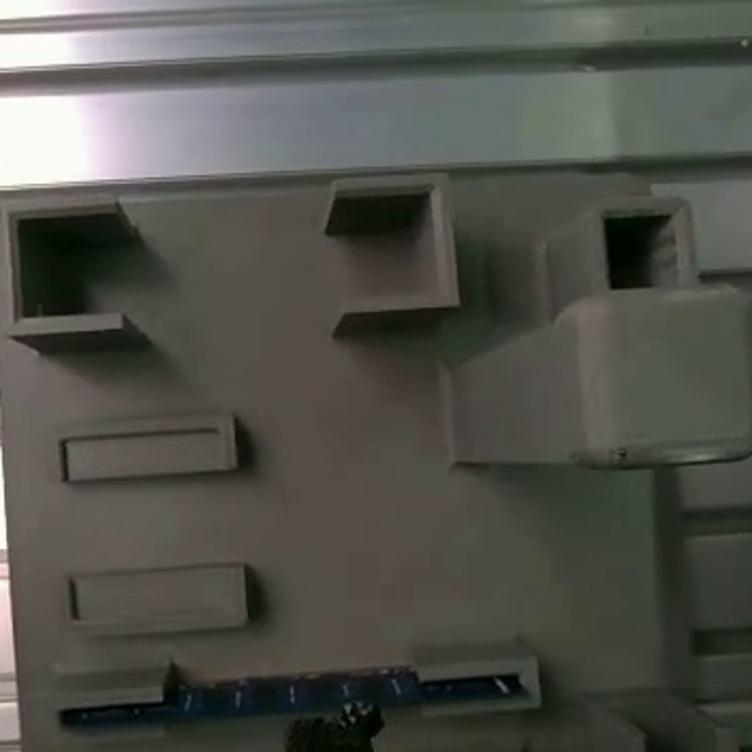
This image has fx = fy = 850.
Input: Which side should I shove the grey holder block at pixel x=641, y=379 from, left or right, so it slides out of the frame across the more distant side edge?
Output: right
Input: If the grey holder block at pixel x=641, y=379 tows the grey plastic block at pixel x=165, y=445 behind it, which way is the pair heading in the image, right or left?
Output: right
Input: With col = 1 - int(2 * x / width), which index would the grey plastic block at pixel x=165, y=445 get, column 0 or column 1?
Output: column 1
